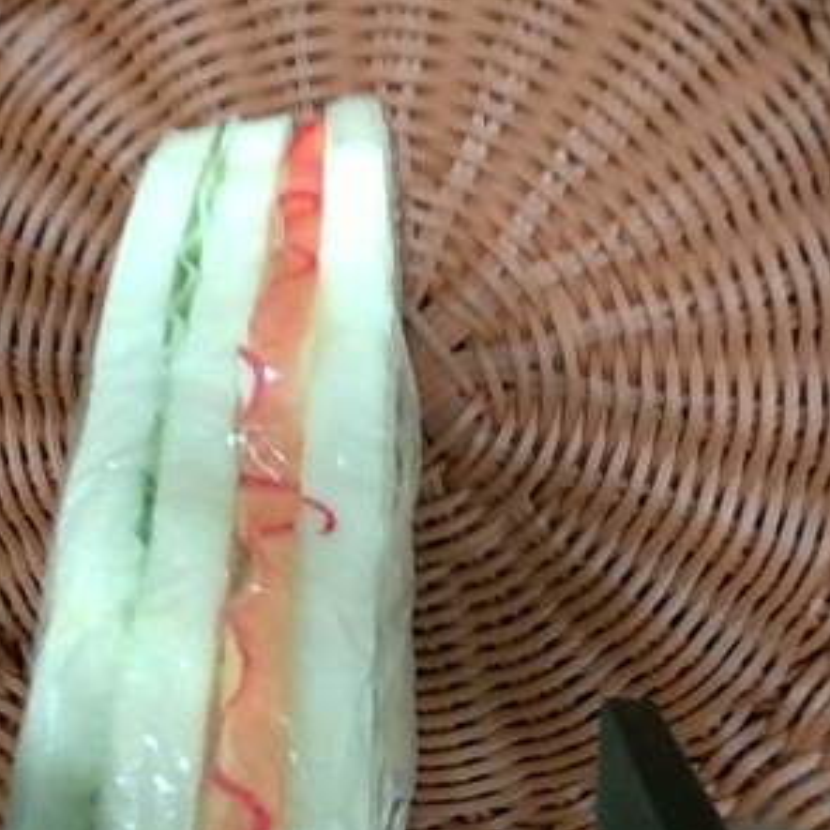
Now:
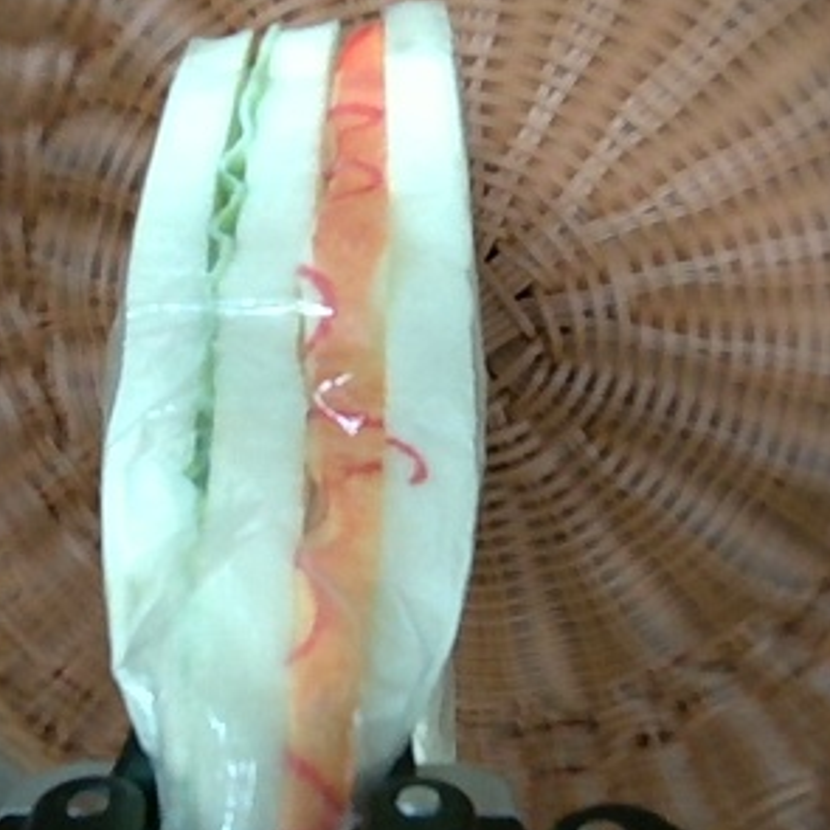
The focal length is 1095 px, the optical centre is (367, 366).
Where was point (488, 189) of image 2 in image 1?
[419, 230]
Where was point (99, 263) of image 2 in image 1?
out of view
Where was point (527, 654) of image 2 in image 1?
[471, 755]
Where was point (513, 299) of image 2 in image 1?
[449, 352]
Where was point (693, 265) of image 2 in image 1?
[646, 311]
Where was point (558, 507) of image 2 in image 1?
[504, 587]
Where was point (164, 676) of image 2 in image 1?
moved
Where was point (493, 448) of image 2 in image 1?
[431, 521]
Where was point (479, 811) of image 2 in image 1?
on the gripper
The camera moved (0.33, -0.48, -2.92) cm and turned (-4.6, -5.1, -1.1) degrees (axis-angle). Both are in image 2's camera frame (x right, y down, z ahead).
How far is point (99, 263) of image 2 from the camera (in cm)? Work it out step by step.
Match in image 1: out of view, so can't triangulate
Depth by eye ≈ 27.5 cm
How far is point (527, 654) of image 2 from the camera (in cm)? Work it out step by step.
Match in image 1: (471, 755)
Lens distortion: small
With the camera's turn undone = (471, 755) rotated by (4.6, 5.1, 1.1) degrees = (560, 665)
Disparity in x = 560 - 527 = 33 px
Pixels from centre = 560 - 367 = 193 px
Depth = (focal length · move right - pixels from centre · move ahead) / disparity = (1095 · 0.33 - 193 · (-2.92)) / 33 = (361.35 - (-563.56)) / 33 = 924.91 / 33 = 28.0 cm
